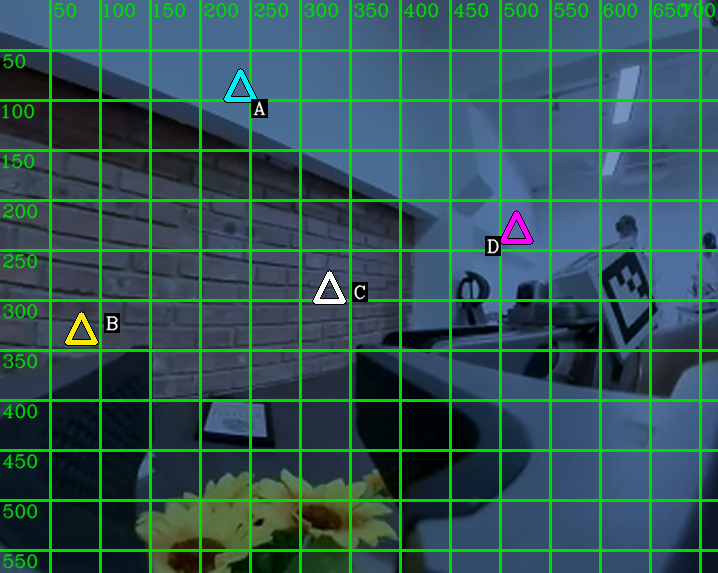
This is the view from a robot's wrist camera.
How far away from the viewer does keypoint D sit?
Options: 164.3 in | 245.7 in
164.3 in
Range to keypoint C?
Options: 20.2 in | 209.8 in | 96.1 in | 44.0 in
44.0 in
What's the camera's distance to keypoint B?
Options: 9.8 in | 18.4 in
18.4 in
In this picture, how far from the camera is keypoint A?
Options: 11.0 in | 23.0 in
23.0 in
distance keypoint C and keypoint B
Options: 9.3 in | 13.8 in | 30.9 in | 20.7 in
30.9 in
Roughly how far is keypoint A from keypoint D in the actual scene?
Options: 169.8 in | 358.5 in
169.8 in
